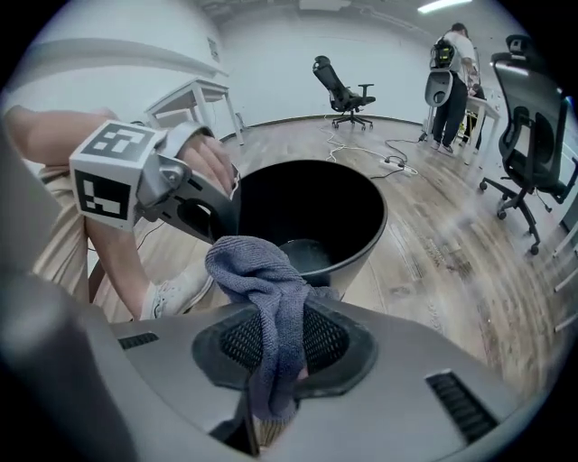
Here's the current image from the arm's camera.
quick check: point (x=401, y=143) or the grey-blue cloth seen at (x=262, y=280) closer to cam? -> The grey-blue cloth seen at (x=262, y=280)
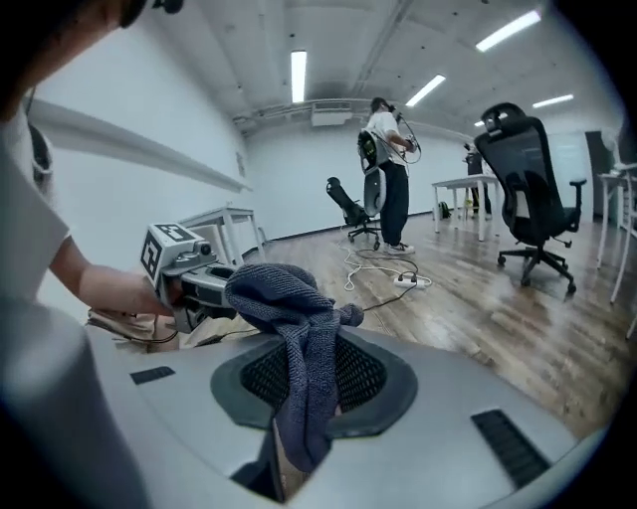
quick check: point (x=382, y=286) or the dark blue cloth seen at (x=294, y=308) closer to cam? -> The dark blue cloth seen at (x=294, y=308)
